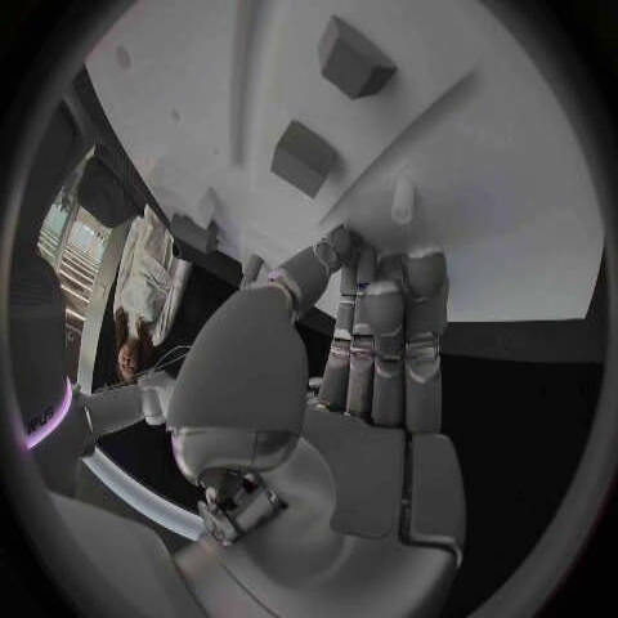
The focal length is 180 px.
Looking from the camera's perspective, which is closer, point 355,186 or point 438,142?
point 438,142

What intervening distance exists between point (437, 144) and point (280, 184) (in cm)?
8.2

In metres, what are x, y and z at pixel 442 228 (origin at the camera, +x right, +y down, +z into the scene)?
(0.069, -0.034, 0.073)

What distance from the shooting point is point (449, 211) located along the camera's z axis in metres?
0.06

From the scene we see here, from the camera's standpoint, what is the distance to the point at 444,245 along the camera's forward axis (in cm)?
8.1

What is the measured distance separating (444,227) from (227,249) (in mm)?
276

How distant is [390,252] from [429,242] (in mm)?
29

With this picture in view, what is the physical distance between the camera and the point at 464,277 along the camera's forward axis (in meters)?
0.09

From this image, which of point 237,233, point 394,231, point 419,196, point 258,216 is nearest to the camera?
point 419,196

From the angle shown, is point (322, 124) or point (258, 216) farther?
point (258, 216)

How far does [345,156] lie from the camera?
6.1 cm

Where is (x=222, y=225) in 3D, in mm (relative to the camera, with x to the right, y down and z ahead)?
(-108, -81, 188)

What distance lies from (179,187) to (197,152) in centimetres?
5.9

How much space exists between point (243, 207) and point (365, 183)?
0.11 m

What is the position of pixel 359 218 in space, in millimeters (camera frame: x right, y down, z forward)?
(29, -44, 97)

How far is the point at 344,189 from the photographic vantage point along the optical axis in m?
0.08

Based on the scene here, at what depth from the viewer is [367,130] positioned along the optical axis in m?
0.05

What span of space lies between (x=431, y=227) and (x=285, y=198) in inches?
3.45

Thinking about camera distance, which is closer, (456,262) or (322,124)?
(322,124)

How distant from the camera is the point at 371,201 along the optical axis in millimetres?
83

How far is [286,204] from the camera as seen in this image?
0.353 ft

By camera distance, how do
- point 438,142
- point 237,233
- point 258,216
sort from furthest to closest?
point 237,233 > point 258,216 > point 438,142

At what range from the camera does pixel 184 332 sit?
0.78 meters
